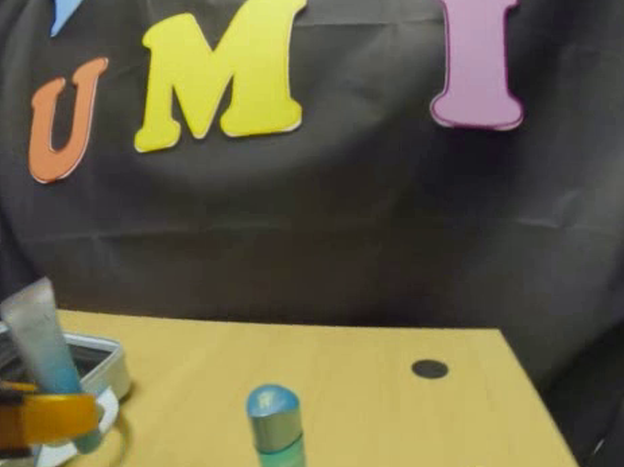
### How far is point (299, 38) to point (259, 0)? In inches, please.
It comes to 5 inches.

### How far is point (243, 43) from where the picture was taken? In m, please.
About 0.69 meters from the camera.

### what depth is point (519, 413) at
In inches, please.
Somewhere near 17 inches.

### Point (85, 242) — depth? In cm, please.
It's 86 centimeters away.

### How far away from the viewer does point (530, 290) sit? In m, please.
Somewhere near 0.70 meters.

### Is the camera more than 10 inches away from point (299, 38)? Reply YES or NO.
YES

